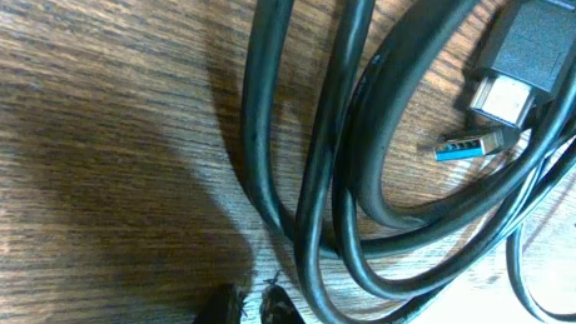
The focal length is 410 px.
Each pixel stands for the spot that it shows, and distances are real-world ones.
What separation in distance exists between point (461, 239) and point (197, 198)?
0.378 ft

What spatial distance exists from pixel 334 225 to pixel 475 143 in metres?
0.054

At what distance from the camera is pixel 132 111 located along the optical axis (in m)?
0.066

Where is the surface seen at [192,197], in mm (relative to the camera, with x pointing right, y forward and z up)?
(-19, 80, -7)

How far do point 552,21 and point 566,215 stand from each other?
0.162 m

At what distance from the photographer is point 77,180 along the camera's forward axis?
6.5 cm

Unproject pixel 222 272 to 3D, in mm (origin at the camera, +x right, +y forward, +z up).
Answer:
(-15, 92, -25)

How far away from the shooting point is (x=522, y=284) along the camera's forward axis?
0.682 feet

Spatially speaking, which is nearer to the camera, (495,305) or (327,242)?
(327,242)

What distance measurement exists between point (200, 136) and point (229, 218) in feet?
0.069

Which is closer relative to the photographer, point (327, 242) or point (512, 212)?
point (327, 242)

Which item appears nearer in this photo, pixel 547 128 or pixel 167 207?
pixel 167 207

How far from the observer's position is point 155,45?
65 mm

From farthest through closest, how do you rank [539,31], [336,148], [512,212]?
[512,212] → [539,31] → [336,148]

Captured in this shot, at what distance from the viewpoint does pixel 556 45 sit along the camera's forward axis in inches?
4.29

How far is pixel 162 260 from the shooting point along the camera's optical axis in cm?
8.1

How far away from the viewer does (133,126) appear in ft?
0.220

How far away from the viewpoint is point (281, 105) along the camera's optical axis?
3.34 inches

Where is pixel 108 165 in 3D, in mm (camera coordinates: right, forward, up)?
(-31, 67, -1)

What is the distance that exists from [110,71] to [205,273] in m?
0.049

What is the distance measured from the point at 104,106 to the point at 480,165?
4.91 inches

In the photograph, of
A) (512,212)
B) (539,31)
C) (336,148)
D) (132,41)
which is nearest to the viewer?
(132,41)

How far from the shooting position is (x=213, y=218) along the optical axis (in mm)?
85
